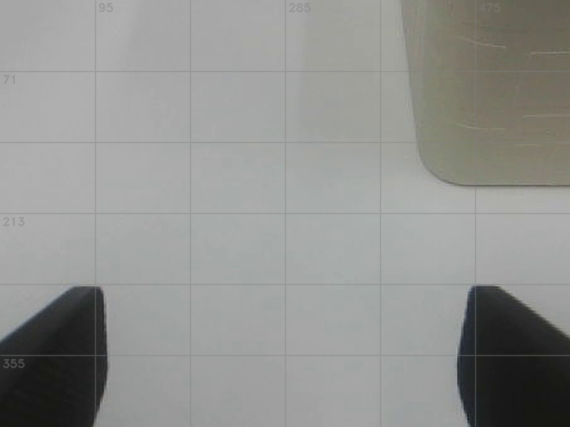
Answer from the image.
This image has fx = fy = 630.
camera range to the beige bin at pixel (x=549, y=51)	334 millimetres
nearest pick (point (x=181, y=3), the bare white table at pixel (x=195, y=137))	the bare white table at pixel (x=195, y=137)
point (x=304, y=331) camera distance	395 millimetres
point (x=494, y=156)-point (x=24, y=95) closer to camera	point (x=494, y=156)
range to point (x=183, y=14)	583 millimetres
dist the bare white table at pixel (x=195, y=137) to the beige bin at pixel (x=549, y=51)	265 millimetres
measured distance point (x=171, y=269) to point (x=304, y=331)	99 millimetres
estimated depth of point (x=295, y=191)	458 millimetres
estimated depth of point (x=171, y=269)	426 millimetres
